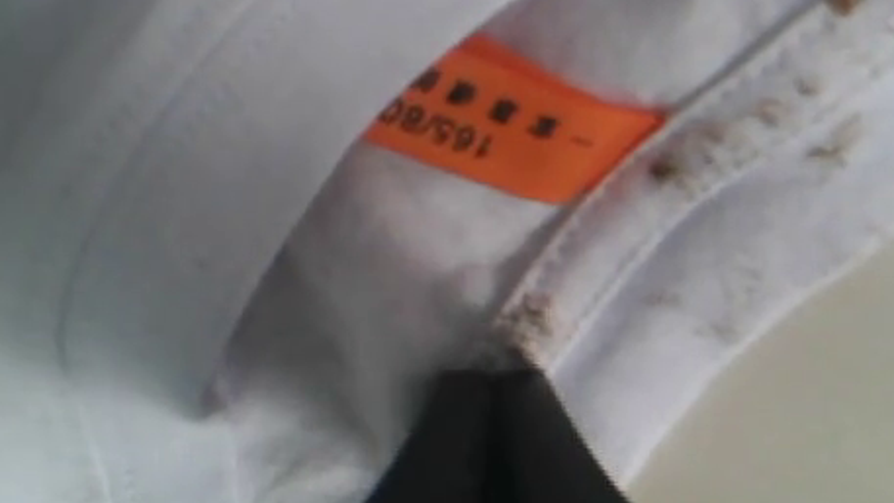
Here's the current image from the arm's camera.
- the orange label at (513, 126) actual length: 2.4 cm
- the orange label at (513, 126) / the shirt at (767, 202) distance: 2.9 cm
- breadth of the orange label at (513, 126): 1.5 cm
